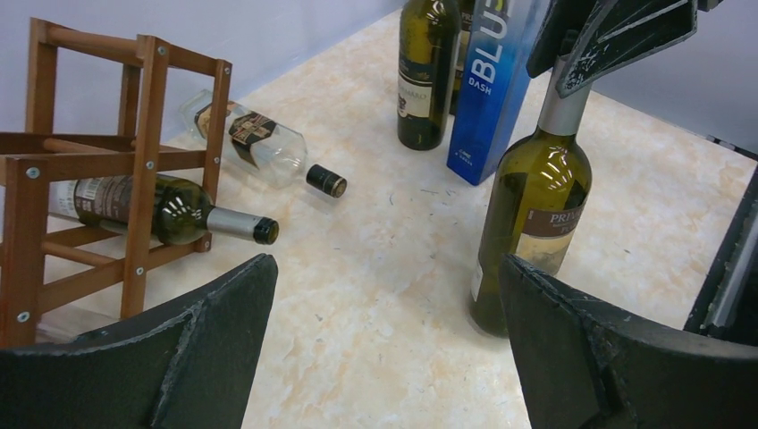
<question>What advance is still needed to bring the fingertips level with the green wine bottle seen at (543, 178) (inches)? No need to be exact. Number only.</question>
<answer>5</answer>
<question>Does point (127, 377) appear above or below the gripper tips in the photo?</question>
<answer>Below.</answer>
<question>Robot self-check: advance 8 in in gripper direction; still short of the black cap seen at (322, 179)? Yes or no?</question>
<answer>Yes.</answer>
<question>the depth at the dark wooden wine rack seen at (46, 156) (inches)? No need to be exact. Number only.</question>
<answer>11</answer>
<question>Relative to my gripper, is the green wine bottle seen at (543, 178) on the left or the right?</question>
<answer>right</answer>
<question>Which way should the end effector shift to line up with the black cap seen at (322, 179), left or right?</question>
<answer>left</answer>
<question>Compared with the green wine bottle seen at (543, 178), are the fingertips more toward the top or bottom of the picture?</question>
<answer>Bottom.</answer>
